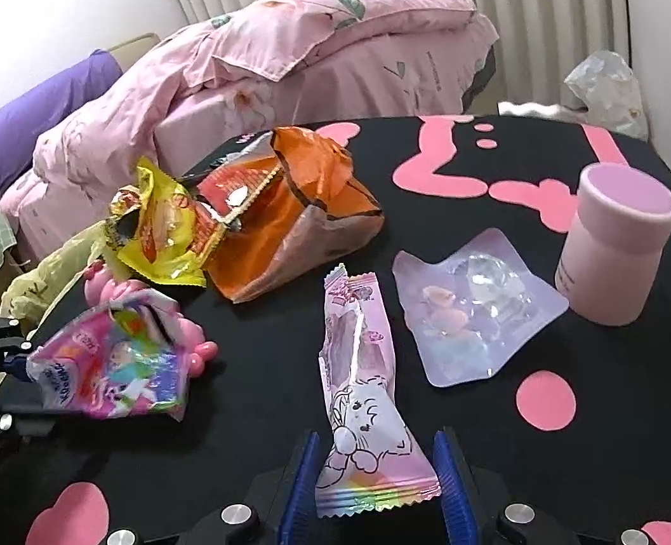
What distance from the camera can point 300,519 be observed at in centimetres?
8.0

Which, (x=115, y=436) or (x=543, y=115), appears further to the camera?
(x=543, y=115)

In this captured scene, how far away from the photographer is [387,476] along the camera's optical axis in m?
0.10

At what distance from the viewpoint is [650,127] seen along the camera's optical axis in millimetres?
1185

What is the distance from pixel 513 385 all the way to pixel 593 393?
3.7cm

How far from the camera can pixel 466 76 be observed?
36.67 inches

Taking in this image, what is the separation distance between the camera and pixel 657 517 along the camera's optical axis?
0.280 feet

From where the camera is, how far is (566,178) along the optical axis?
10.45 inches

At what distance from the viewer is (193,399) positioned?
180mm

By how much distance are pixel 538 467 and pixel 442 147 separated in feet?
0.96

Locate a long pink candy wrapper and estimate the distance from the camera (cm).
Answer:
[362,386], 12.5 cm

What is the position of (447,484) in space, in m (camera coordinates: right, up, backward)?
(0.029, -0.055, -0.089)

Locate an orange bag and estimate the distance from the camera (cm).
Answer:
(299, 221), 21.4 cm

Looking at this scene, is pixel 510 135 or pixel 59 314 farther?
pixel 510 135

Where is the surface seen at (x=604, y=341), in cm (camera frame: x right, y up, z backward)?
(12.6, -2.8, -15.2)

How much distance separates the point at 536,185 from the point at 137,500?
32.0cm

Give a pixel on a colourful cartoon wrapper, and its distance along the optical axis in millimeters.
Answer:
(115, 370), 170 millimeters

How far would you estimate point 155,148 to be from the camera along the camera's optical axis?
26.08 inches

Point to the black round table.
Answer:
(629, 456)

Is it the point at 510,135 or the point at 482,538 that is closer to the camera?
the point at 482,538

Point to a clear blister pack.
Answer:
(477,316)

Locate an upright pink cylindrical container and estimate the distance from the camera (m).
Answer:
(616, 253), 0.138 m

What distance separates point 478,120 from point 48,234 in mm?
1467
